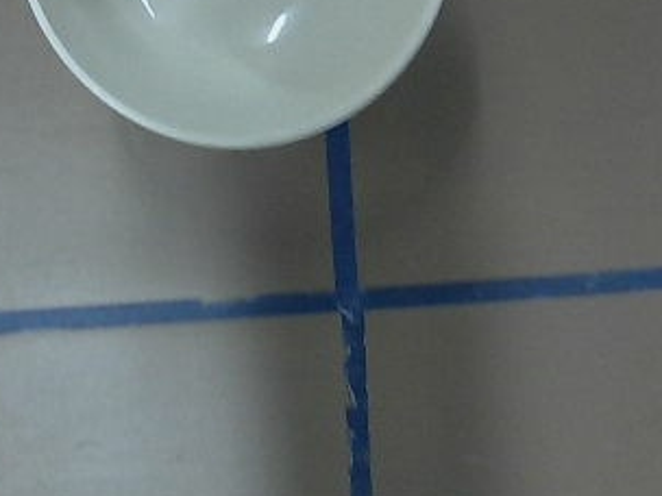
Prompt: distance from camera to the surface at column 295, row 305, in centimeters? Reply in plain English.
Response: About 43.3 centimeters from the camera.

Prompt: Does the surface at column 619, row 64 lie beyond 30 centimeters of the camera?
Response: Yep.

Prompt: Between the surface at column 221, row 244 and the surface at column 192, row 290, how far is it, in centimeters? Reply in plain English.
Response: Roughly 2.3 centimeters.

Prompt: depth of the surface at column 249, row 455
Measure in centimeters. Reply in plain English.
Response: I'd say 44.2 centimeters.

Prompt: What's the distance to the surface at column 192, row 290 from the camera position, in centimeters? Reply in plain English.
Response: Around 42.6 centimeters.

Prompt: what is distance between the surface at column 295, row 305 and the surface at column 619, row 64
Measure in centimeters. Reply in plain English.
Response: Roughly 16.9 centimeters.

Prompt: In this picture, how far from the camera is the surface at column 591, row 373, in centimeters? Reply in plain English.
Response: The depth is 45.2 centimeters.

